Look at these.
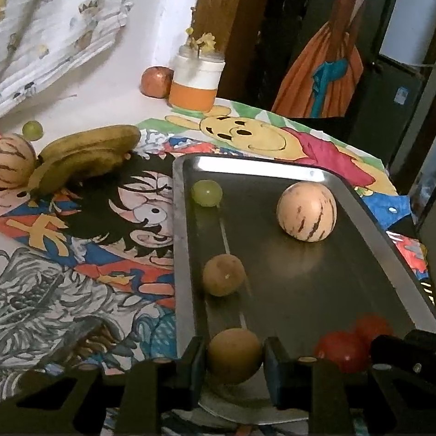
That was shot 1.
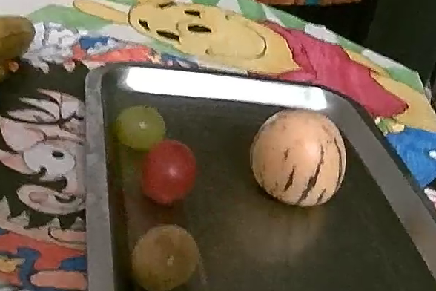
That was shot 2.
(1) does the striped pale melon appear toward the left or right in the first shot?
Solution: Right.
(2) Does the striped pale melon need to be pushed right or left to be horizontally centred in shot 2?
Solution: Left.
